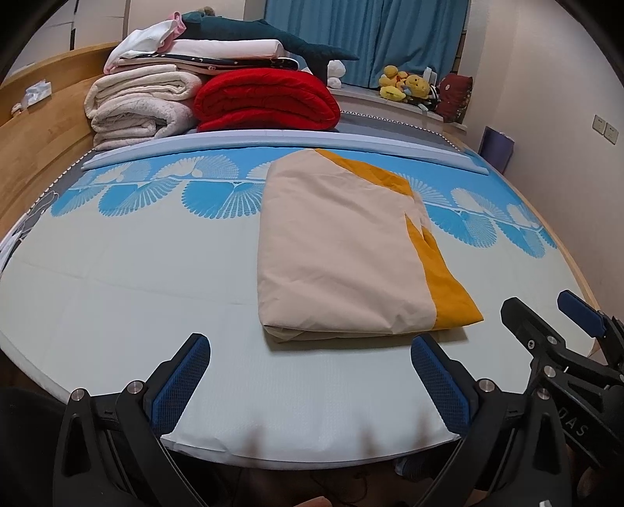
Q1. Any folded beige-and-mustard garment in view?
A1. yes

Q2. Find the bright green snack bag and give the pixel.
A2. No bright green snack bag in view, so I can't say.

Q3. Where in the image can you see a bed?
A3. (117, 304)

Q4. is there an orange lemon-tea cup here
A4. no

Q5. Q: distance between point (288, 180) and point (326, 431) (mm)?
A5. around 374 mm

